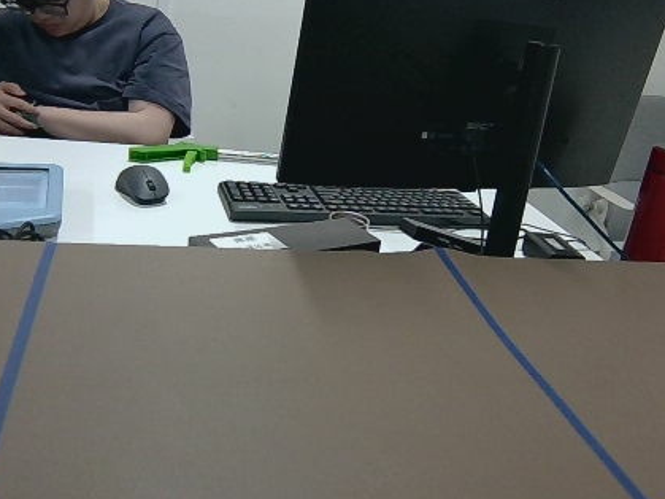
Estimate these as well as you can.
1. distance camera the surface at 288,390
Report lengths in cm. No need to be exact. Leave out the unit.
54
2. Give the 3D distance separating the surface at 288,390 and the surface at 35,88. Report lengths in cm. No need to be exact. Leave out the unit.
124
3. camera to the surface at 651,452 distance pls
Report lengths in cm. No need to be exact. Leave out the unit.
53
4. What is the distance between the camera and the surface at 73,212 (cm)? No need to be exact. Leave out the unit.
104
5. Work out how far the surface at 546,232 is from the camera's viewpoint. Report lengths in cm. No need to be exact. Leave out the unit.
123
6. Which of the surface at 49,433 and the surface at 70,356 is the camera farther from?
surface at 70,356
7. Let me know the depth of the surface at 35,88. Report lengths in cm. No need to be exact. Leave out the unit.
153
